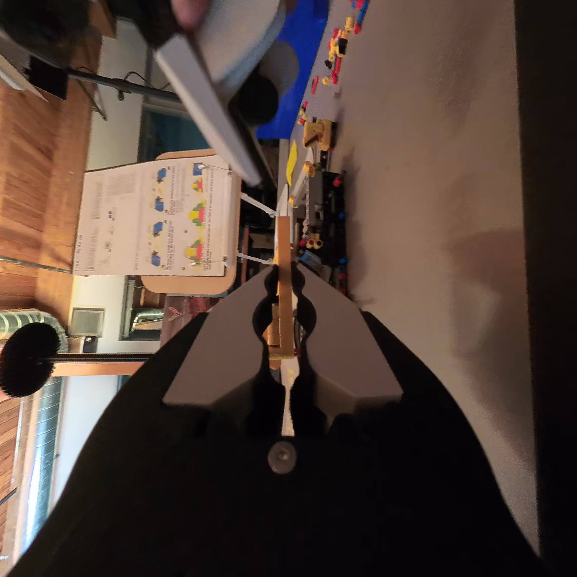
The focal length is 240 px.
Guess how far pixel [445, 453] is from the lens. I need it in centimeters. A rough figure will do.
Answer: 5 cm
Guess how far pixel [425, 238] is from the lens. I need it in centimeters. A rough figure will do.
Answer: 14 cm
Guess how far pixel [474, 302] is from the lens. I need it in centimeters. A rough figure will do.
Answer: 11 cm
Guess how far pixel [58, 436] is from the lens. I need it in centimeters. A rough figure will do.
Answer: 316 cm
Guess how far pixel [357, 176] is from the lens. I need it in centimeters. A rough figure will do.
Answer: 23 cm
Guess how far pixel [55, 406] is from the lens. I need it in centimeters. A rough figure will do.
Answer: 263 cm
